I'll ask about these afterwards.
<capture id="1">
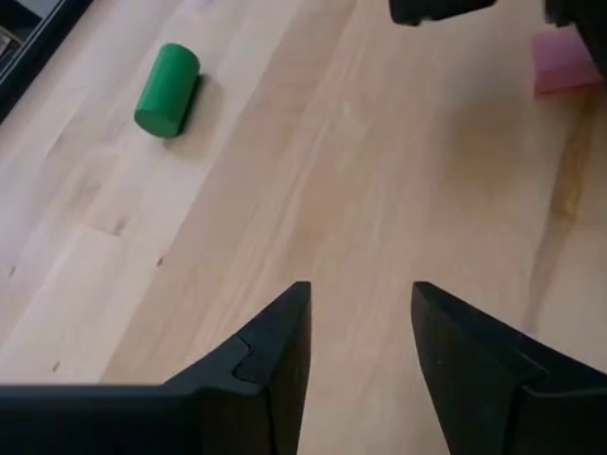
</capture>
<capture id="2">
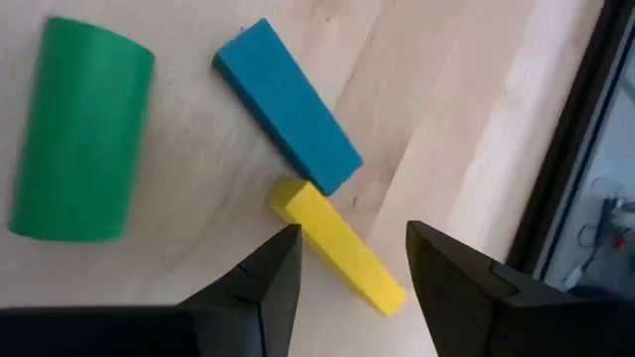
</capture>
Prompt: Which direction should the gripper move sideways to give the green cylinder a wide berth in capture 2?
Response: right

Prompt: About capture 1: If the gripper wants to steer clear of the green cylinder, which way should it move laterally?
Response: right

